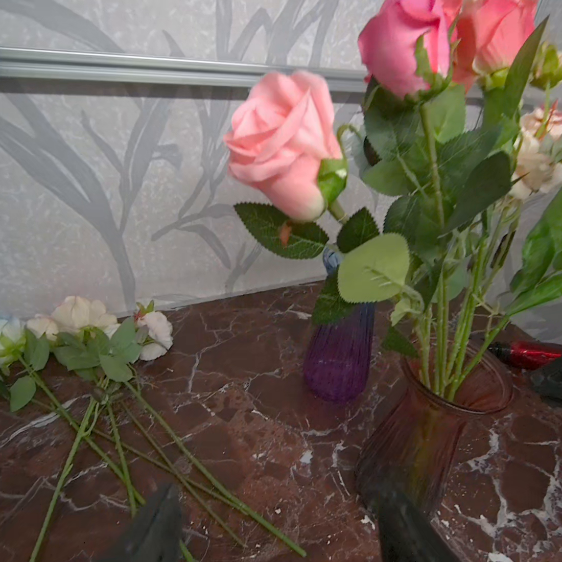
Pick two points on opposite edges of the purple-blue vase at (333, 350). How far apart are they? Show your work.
Real size ≈ 9.3 cm
Opposite edges: (307, 348), (370, 354)
Apparent size = √((370 − 307)² + (354 − 348)²) = 63 px
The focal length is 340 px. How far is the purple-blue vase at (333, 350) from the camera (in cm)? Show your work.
Depth = focal length × real size ÷ apparent size = 340 × 9.3 ÷ 63 = 50.2 cm
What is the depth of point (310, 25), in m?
0.564
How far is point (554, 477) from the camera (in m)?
0.480
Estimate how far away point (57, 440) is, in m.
0.466
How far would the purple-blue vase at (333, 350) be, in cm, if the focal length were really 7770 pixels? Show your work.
Depth = focal length × real size ÷ apparent size = 7770 × 9.3 ÷ 63 = 1147.0 cm
